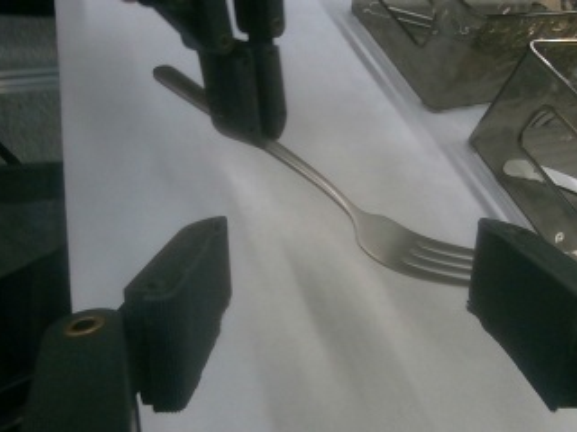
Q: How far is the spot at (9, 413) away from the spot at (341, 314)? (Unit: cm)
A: Around 17.0 cm.
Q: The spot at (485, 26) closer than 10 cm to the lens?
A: No
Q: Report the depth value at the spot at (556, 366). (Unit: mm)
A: Roughly 68 mm.
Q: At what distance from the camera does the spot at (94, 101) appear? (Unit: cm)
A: Estimated at 25.1 cm.
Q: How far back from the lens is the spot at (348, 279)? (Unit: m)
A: Its depth is about 0.200 m.
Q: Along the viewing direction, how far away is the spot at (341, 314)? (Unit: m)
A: 0.188 m.
